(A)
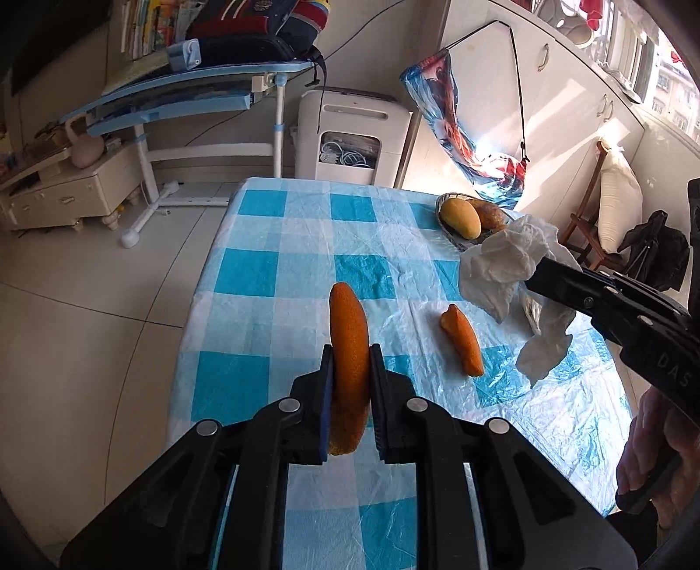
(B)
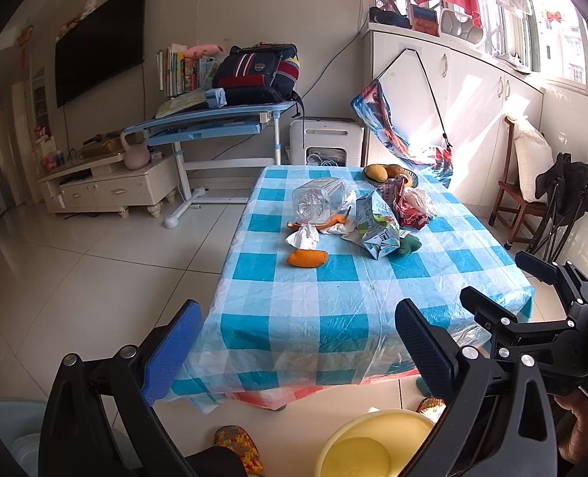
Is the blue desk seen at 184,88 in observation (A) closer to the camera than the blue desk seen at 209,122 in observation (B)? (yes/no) Yes
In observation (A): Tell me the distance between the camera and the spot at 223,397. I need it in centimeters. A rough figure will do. ~16 cm
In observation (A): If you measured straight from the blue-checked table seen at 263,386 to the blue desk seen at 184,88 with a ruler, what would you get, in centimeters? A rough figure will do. ~76 cm
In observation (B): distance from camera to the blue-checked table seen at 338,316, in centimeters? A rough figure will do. ~25 cm
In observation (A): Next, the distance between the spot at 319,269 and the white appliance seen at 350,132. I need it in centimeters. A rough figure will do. ~67 cm
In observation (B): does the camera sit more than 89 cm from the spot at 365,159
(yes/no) Yes
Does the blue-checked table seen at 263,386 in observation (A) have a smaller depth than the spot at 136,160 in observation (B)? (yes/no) Yes
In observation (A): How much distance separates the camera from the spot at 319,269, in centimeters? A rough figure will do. ~25 cm
